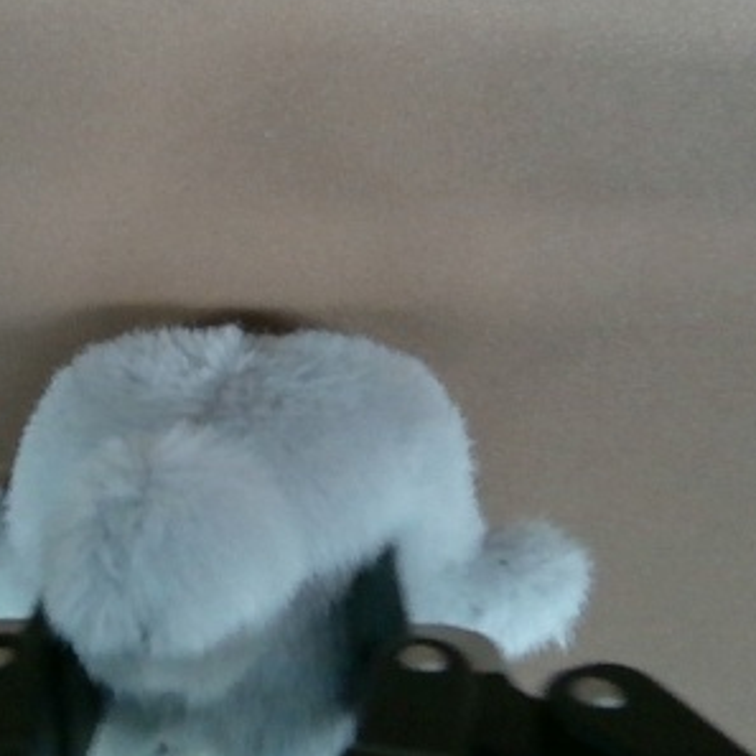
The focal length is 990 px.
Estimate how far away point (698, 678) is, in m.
0.22
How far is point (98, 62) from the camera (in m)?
0.17
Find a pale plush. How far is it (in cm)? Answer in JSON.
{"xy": [210, 482], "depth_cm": 12.8}
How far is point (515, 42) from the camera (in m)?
0.17
